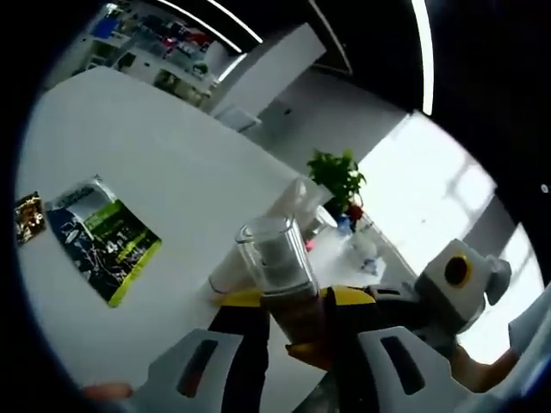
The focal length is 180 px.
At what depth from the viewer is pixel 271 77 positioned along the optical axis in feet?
7.133

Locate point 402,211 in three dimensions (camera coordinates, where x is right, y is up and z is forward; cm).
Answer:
(142.4, -0.1, 208.1)

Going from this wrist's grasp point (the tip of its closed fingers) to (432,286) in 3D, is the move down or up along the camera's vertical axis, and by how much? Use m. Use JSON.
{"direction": "down", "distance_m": 0.018}

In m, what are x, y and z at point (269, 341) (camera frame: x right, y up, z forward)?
(-0.032, -0.178, 0.202)

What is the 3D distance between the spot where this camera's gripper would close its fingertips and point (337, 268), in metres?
0.512

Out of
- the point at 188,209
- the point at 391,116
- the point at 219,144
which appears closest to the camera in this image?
the point at 188,209

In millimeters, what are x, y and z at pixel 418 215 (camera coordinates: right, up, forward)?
(1626, -56, 1963)

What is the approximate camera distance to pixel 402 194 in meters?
2.108

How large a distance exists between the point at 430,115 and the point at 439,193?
128.5 centimetres

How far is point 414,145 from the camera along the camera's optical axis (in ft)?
6.831

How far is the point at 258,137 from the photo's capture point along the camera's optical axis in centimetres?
319.9

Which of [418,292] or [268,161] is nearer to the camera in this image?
[418,292]

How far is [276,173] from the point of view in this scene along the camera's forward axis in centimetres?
97.0

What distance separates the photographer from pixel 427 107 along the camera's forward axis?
1686mm

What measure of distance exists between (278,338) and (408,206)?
7.875 feet

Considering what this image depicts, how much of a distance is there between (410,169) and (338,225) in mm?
1787

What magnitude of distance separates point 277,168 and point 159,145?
0.808m

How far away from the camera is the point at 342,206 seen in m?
1.036

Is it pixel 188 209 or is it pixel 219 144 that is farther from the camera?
pixel 219 144

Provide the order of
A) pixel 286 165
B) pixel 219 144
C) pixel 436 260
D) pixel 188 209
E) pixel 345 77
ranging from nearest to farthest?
pixel 436 260 < pixel 188 209 < pixel 219 144 < pixel 286 165 < pixel 345 77

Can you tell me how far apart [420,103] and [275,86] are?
2.369 meters

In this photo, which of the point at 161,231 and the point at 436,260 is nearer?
the point at 436,260

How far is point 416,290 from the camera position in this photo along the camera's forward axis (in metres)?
0.140

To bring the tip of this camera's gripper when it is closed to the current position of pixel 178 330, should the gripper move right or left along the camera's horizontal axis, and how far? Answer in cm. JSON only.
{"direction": "left", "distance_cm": 11.6}

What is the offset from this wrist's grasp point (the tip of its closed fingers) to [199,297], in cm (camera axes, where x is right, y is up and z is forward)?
(-11.2, -5.4, 5.8)

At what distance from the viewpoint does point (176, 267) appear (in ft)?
0.613
